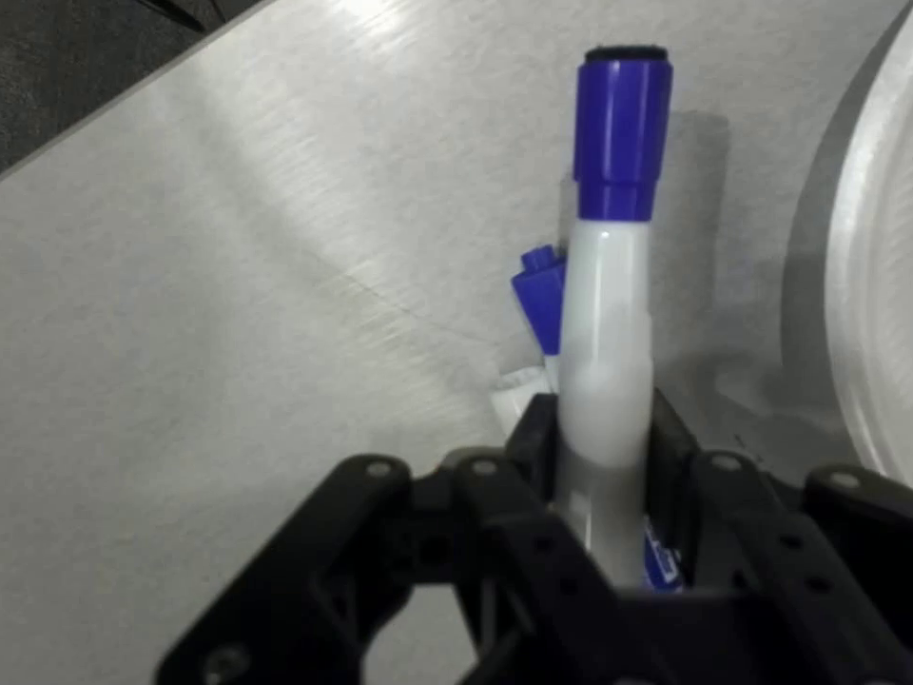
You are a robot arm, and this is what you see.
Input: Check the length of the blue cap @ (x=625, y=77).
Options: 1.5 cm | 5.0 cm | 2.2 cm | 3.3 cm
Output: 3.3 cm
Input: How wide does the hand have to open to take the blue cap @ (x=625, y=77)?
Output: 1.8 cm.
